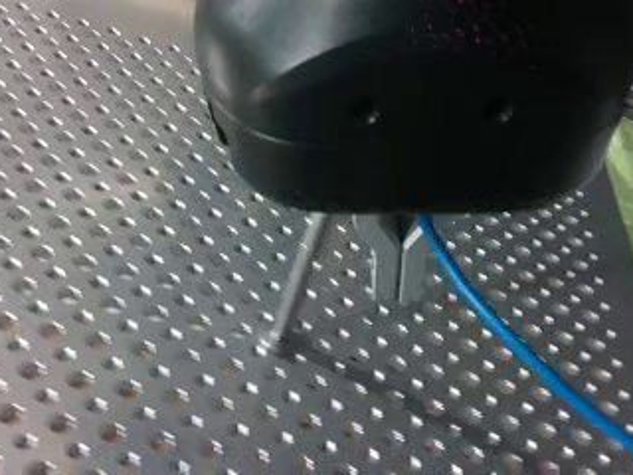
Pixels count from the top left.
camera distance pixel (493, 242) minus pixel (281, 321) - 0.094 metres
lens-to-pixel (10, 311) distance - 0.276 metres
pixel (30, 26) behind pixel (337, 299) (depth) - 0.086 metres
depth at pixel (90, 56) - 0.399 metres
